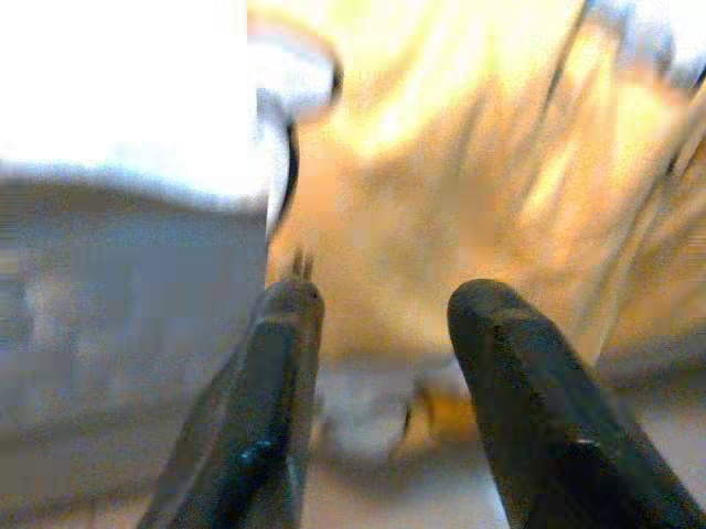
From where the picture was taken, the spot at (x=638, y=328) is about 44.9 cm away.
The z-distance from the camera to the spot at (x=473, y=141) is 27.4 cm.
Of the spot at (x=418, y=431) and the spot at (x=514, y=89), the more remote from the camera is the spot at (x=418, y=431).
